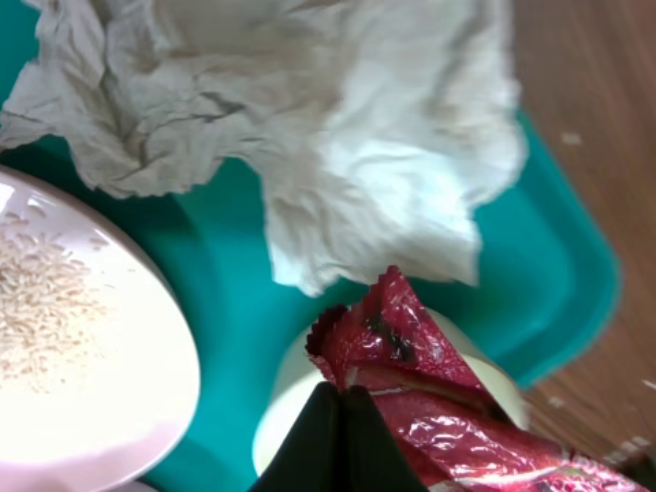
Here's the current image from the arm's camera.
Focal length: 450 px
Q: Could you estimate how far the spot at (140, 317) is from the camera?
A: approximately 0.199 m
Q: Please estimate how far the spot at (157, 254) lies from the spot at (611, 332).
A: approximately 0.242 m
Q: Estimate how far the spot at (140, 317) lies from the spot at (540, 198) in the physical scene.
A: approximately 0.183 m
